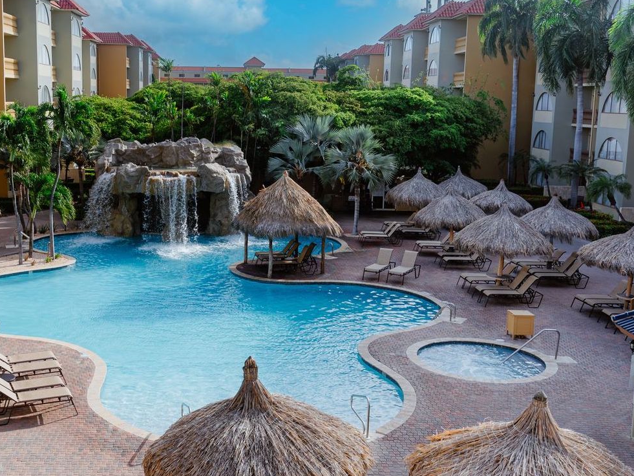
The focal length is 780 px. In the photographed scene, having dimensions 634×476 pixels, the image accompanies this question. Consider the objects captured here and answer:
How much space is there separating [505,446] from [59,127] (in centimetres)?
2280

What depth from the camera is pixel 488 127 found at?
4411 cm

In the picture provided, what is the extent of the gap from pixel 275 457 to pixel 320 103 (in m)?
33.3

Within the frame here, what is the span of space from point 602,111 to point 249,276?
25.7 m

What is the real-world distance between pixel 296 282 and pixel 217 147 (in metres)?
13.2

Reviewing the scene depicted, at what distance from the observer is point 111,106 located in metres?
43.7

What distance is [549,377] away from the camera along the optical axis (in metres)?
17.1

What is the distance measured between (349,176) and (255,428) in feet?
84.0

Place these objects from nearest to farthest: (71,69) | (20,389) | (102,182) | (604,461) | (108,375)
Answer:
(604,461) < (20,389) < (108,375) < (102,182) < (71,69)

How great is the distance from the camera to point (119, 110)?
43761 millimetres

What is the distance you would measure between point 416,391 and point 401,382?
59cm

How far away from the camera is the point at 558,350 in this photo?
62.1ft

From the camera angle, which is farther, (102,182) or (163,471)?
(102,182)

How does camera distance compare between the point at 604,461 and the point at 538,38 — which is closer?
the point at 604,461

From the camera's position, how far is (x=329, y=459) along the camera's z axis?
30.9ft

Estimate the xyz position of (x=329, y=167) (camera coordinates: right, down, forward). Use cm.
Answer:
(56, -320, 3533)

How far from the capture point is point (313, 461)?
9.30m

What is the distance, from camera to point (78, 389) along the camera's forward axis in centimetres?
1533

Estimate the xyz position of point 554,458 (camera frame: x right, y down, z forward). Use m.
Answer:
(2.59, 2.41, 8.67)

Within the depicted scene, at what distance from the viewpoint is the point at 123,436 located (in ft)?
43.6

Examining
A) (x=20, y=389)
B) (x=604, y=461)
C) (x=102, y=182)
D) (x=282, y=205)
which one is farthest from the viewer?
(x=102, y=182)

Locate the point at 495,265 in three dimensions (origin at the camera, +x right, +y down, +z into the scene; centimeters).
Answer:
(653, 102, 2915)

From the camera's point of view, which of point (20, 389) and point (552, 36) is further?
point (552, 36)
